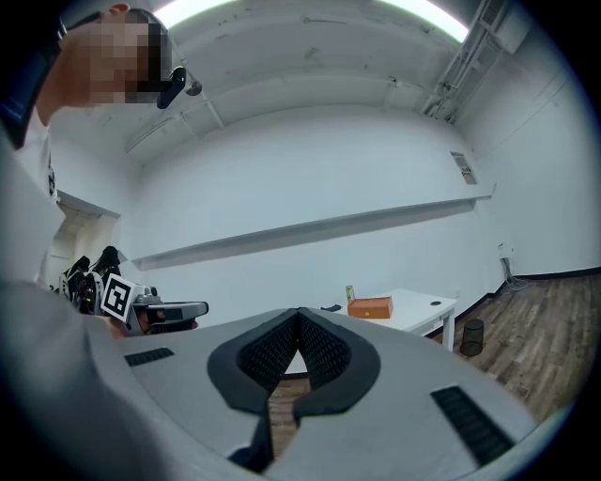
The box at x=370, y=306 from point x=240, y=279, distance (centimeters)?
111.4
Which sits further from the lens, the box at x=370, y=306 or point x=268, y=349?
box at x=370, y=306
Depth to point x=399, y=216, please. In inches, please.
51.4
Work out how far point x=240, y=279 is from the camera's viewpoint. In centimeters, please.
127.2
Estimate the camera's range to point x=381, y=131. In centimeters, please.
138.1
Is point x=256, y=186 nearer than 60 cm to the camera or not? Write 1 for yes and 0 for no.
0
